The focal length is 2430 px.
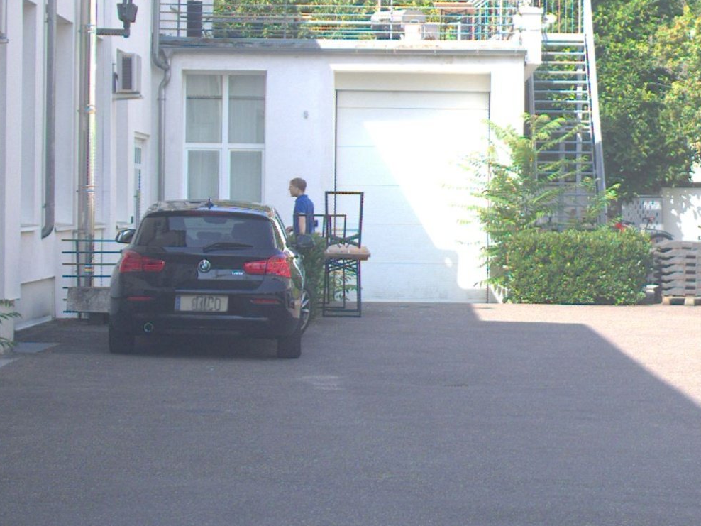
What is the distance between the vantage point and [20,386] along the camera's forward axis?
1791 cm

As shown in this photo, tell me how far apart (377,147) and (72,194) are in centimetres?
1221

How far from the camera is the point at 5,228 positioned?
68.9 ft

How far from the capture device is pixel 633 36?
160ft

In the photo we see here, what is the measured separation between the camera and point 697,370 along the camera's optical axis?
2260 cm

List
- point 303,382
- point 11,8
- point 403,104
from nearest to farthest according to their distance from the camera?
1. point 11,8
2. point 303,382
3. point 403,104

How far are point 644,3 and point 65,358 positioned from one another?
97.9 ft

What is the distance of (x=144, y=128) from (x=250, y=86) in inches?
155

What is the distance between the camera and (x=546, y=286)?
3580cm

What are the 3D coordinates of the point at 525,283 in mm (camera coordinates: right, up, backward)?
(2710, -321, -37588)

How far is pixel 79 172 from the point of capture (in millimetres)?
29119

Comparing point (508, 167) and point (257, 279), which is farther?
point (508, 167)

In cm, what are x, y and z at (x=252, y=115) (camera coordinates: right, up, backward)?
(-154, 231, -3850)

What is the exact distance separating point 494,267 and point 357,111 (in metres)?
3.28

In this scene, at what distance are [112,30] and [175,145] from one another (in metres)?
8.89

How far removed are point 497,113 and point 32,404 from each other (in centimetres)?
2254

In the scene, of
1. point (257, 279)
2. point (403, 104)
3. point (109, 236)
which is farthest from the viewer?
point (403, 104)

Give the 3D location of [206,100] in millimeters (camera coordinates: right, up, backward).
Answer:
(-2268, 2534, -38246)

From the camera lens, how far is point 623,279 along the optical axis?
35.7 metres

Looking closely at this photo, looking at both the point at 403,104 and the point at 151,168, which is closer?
the point at 151,168

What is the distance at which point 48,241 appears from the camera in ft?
85.5

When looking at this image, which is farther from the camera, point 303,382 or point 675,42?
point 675,42

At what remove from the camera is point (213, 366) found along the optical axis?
21.3m
